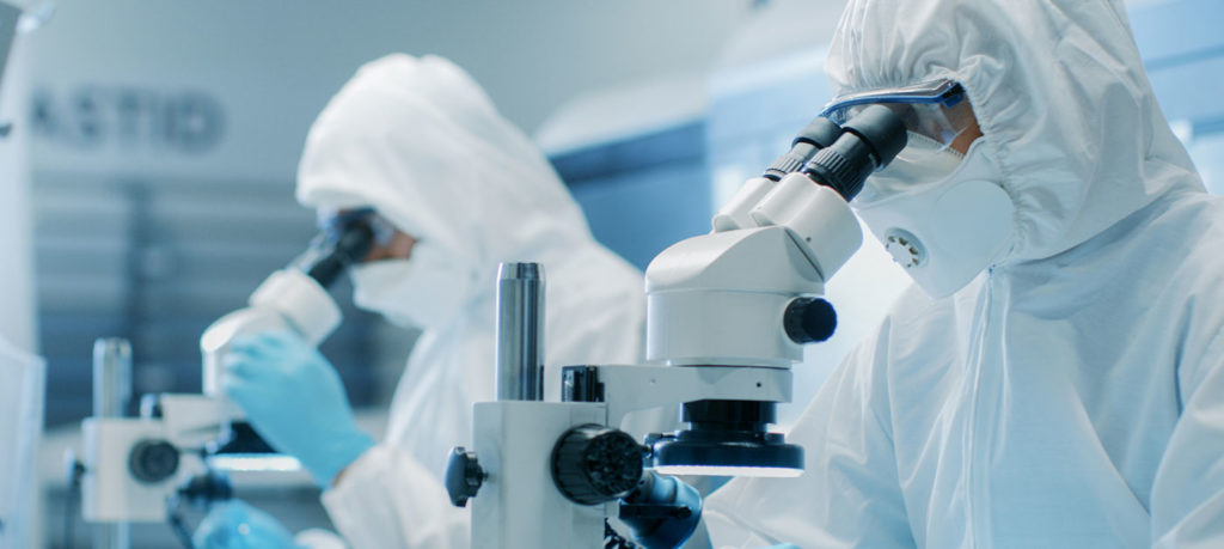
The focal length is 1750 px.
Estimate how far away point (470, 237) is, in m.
1.939
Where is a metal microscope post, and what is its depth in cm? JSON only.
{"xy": [520, 333], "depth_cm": 109.5}
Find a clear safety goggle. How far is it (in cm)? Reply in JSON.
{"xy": [913, 108], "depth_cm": 117.3}
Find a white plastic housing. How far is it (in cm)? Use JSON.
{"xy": [727, 299], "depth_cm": 104.2}
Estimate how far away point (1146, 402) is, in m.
1.118
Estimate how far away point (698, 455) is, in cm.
105.2
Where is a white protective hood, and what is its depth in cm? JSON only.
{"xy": [438, 166], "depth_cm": 196.9}
